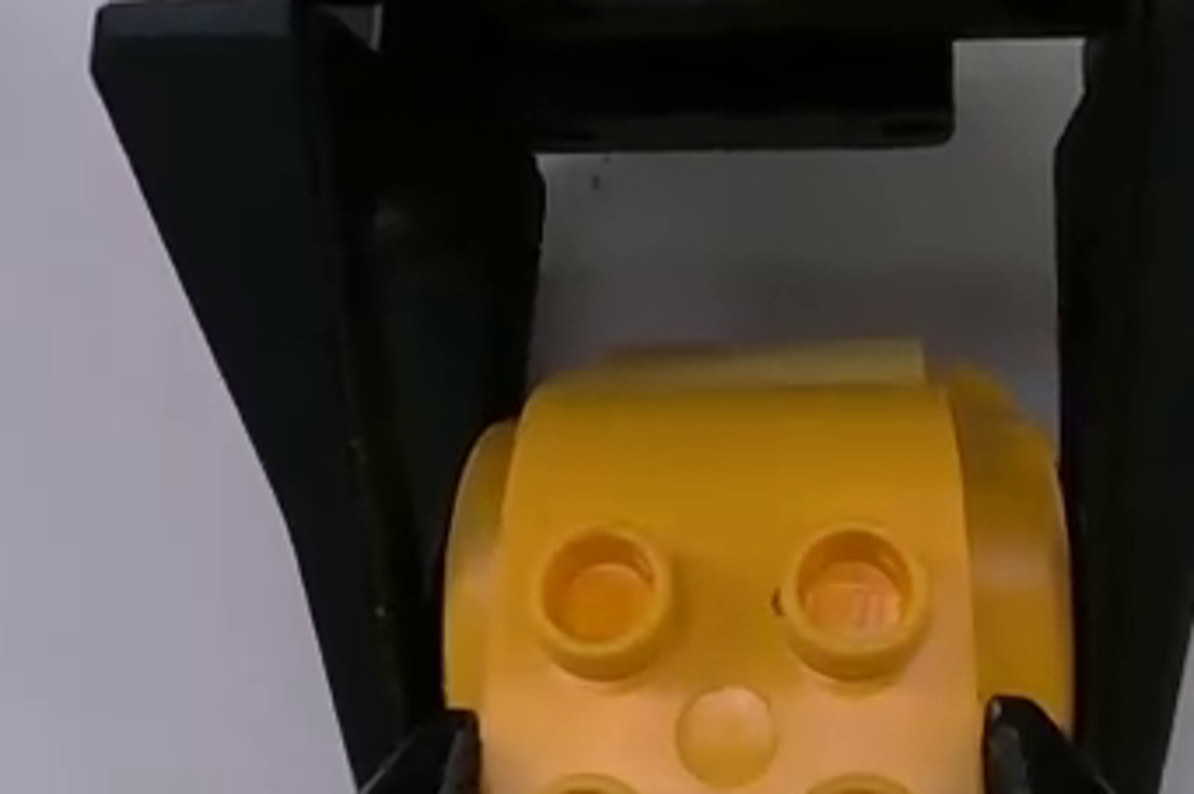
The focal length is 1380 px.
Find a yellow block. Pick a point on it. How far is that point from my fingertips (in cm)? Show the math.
Where the fingertips would meet: pixel (739, 784), depth ≈ 9.5 cm
Yellow block: pixel (751, 582), depth ≈ 9.1 cm
Forward = object depth - fingertip depth = 9.1 - 9.5 = -0.4 cm
Right of the fingertips ≈ 0.1 cm
Down from the fingertips ≈ -1.5 cm
Total distance = sqrt(forward^2 + right^2 + down^2) = sqrt((-0.4)^2 + 0.1^2 + (-1.5)^2) = 1.6 cm
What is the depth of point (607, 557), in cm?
9.2
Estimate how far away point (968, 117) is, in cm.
18.0
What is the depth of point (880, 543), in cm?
9.0
